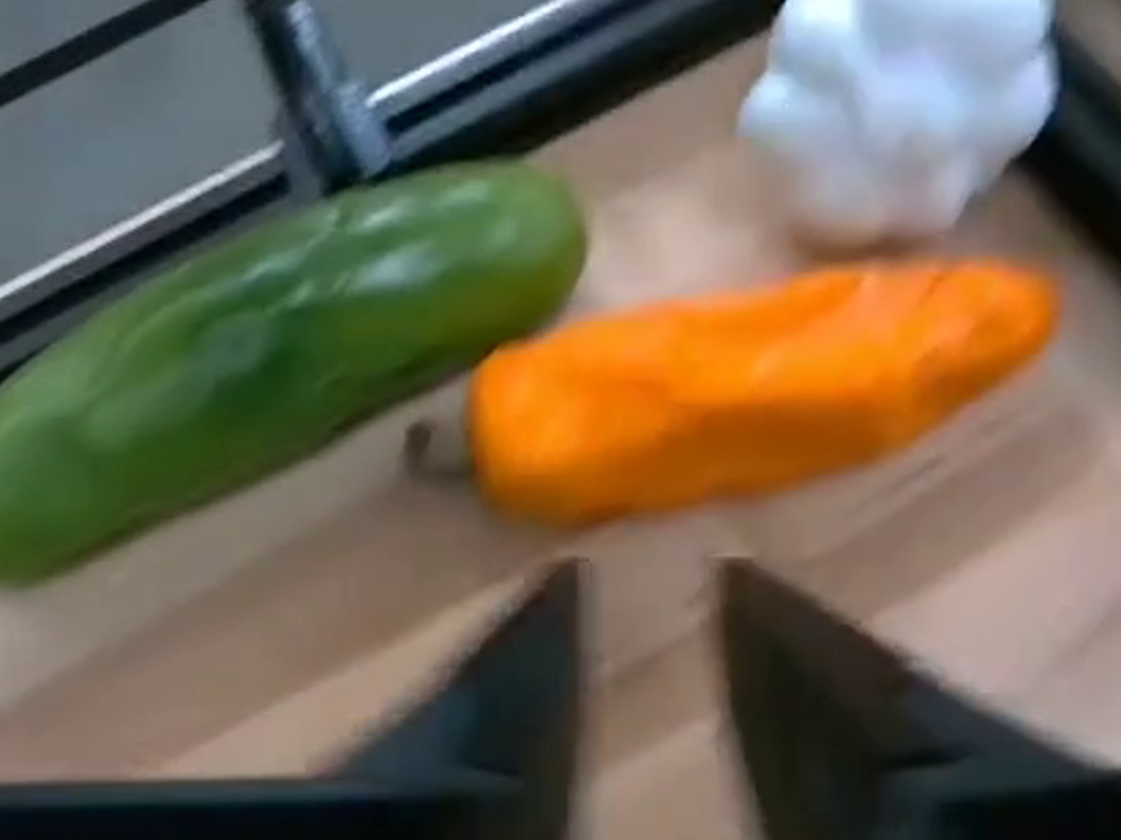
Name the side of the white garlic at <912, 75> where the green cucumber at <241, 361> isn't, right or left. right
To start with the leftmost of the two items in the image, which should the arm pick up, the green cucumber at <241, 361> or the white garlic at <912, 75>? the green cucumber
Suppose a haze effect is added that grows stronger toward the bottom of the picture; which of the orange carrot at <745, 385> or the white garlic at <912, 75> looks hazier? the orange carrot
